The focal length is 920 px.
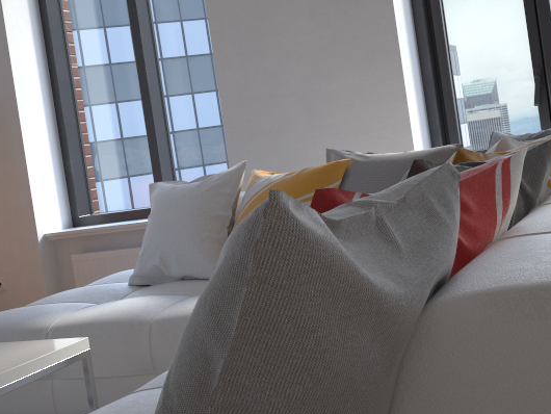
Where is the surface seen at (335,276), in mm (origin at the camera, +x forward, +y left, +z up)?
(750, -49, -56)

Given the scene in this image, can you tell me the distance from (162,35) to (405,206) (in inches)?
182

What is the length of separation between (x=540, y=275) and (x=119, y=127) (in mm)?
4930

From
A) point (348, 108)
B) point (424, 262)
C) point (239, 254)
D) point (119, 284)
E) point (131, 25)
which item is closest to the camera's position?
point (239, 254)

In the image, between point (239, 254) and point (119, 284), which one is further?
point (119, 284)

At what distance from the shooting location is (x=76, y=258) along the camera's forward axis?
17.6ft

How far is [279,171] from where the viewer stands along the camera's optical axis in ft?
15.5

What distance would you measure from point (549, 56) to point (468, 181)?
3350 millimetres

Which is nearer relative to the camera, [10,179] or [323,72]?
[323,72]

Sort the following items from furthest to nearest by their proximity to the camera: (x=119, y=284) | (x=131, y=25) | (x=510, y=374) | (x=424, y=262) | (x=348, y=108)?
(x=131, y=25), (x=348, y=108), (x=119, y=284), (x=424, y=262), (x=510, y=374)

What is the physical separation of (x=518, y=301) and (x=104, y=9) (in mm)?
5063

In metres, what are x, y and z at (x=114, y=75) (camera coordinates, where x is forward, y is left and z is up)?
(5.61, 0.98, 0.80)

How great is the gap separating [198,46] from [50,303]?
221 centimetres

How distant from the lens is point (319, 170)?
11.4 ft

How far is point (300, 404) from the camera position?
2.55 ft

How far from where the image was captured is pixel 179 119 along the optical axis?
5466mm

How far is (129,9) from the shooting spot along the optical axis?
537 cm

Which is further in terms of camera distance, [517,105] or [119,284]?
[517,105]

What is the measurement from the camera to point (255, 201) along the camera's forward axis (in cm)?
353

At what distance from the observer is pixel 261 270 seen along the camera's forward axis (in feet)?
2.38

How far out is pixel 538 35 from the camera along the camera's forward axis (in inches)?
179

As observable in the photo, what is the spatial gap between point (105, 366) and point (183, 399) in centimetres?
230

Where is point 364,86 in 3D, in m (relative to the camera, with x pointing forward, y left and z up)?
(4.50, -0.44, 0.59)
